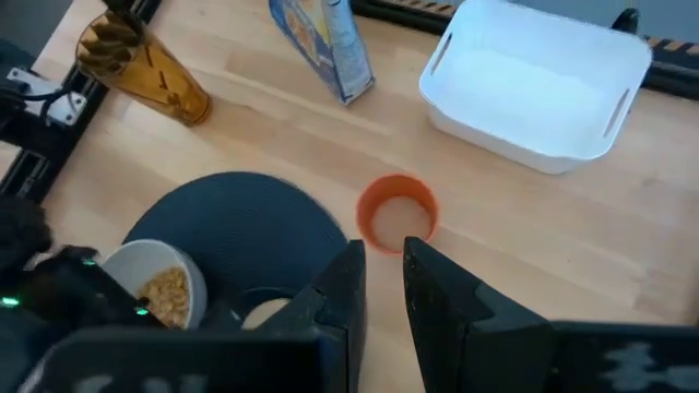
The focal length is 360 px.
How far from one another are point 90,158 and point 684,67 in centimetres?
83.1

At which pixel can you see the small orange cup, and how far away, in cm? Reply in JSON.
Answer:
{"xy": [395, 213], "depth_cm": 43.5}

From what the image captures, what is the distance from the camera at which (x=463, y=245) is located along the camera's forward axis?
41.2cm

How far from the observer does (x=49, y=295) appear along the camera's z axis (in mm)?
234

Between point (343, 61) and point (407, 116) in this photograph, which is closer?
point (343, 61)

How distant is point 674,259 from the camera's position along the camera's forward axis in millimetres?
361

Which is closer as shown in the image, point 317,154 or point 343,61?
point 343,61

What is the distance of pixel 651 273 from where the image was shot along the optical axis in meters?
0.362

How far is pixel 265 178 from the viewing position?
0.491 metres

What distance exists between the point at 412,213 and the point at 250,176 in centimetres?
23.1

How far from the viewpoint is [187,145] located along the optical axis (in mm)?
540

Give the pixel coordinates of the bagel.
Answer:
(268,312)

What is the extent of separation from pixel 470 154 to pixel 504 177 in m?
0.048

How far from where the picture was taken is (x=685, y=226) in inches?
14.36

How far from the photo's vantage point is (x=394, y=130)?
1.526 feet

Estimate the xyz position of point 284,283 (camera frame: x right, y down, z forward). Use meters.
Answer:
(-0.081, 0.111, 0.448)

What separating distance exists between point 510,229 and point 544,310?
0.303ft

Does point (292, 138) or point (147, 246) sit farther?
point (292, 138)

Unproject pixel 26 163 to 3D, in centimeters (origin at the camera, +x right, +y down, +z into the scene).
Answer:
(-54.1, -5.5, 58.9)
